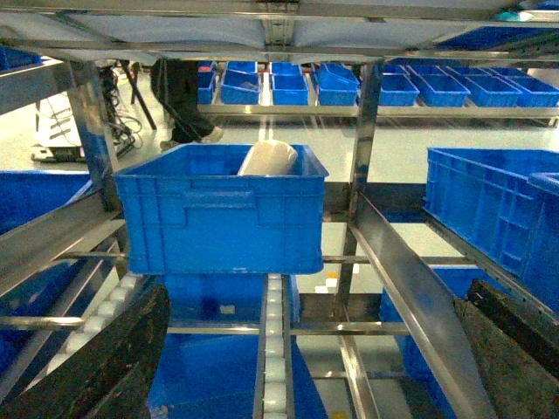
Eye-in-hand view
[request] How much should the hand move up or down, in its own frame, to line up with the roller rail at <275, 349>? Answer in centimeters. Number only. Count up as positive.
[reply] -28.7
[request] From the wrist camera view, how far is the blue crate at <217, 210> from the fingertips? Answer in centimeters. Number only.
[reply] 44.5
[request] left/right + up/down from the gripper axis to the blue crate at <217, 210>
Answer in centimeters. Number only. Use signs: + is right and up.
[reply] -10.9, -19.0
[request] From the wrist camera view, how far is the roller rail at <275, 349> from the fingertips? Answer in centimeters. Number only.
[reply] 35.9
